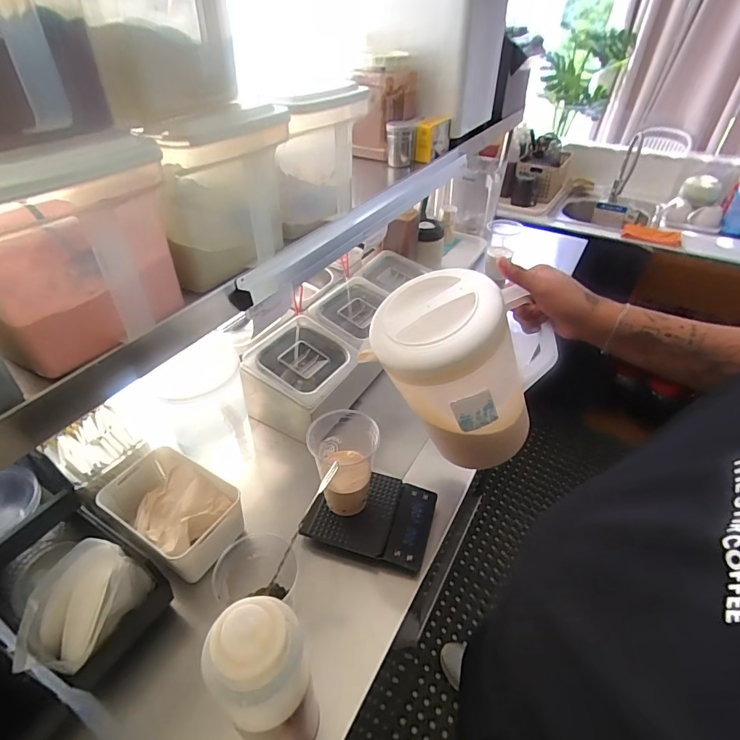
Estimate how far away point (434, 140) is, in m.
0.927
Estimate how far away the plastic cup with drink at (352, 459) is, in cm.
63.7
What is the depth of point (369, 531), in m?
0.653
